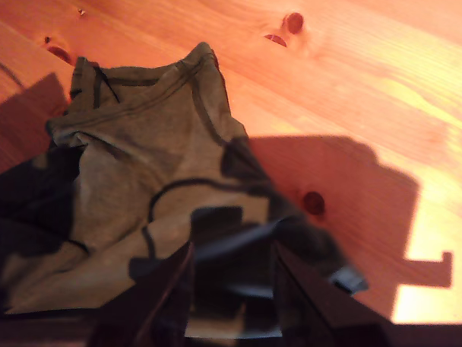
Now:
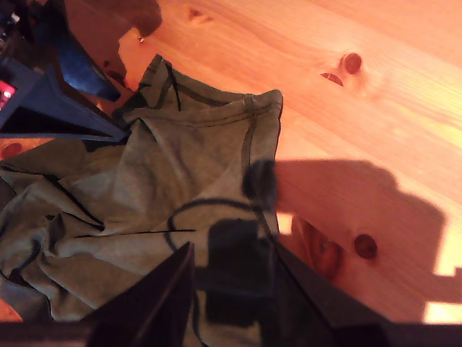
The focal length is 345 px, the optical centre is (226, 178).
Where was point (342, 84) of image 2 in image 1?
[285, 45]
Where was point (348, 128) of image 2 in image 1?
[293, 89]
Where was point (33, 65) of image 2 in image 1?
out of view
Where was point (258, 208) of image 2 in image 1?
moved
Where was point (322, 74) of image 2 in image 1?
[266, 36]
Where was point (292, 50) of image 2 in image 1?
[235, 13]
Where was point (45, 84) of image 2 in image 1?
out of view
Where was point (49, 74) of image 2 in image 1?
out of view
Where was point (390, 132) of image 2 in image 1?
[333, 89]
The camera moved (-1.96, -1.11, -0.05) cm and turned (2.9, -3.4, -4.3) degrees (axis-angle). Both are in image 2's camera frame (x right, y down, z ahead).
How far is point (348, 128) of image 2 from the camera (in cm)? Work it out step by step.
Same point in image 1: (293, 89)
Lens distortion: small
Corrected for the turn = (293, 89) rotated by (-2.9, 3.4, 4.3) degrees = (320, 112)
Shift in x = 320 − 348 = -28 px
Pixels from centre = 320 − 226 = 94 px
Depth = (focal length × move right − pixels from centre × move ahead) / shift = (345 × (-1.96) − 94 × (-0.05)) / (-28) = (-676.2 − (-4.7)) / (-28) = -671.5 / (-28) = 24.0 cm
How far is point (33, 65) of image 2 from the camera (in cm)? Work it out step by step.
Same point in image 1: out of view, so can't triangulate
Estimated depth ≈ 17.9 cm
